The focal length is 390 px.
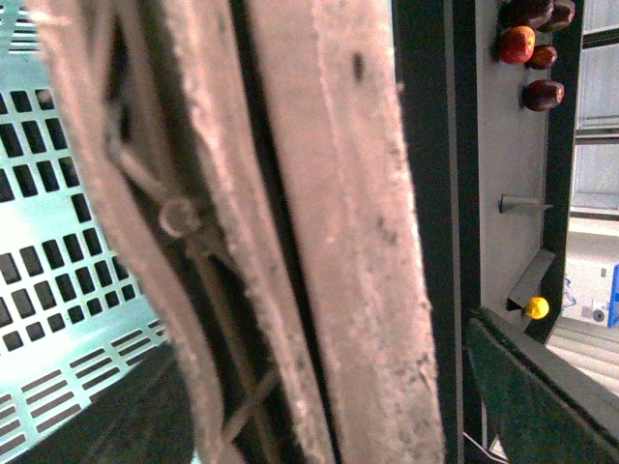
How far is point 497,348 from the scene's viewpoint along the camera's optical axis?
0.292 feet

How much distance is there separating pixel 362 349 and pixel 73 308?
0.280m

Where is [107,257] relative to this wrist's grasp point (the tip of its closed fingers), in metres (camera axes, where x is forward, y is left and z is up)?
(0.198, 0.166, 0.005)

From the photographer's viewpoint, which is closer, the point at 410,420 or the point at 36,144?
the point at 410,420

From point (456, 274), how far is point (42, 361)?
0.568m

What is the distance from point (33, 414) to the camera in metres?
0.265

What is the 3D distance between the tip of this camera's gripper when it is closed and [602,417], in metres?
0.056

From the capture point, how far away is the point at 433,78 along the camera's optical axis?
54.4 centimetres

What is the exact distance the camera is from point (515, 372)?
3.25 inches

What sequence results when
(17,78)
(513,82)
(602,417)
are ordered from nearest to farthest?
(602,417) < (17,78) < (513,82)

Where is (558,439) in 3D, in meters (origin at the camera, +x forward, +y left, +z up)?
(0.072, -0.047, -0.038)

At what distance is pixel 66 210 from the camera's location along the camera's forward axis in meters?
0.275

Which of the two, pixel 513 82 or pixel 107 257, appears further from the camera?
pixel 513 82

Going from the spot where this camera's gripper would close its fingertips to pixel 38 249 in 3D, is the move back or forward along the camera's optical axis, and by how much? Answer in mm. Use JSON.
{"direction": "forward", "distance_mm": 165}

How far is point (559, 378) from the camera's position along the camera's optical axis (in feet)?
0.237

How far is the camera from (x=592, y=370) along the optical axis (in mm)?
69

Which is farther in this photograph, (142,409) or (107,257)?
(107,257)

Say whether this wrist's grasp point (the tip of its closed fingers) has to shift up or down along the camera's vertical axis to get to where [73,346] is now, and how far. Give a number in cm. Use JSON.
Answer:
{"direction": "down", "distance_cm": 6.2}

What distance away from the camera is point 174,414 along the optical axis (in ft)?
0.280

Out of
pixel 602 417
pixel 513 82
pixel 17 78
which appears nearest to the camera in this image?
pixel 602 417

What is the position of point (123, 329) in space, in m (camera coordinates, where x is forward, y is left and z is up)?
(0.314, 0.152, -0.076)

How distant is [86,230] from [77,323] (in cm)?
7.1

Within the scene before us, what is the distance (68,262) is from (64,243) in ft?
0.048

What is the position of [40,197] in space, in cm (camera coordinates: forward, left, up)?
(26.3, 18.5, 2.7)

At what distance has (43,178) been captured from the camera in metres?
0.263

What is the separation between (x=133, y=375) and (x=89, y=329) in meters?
0.267
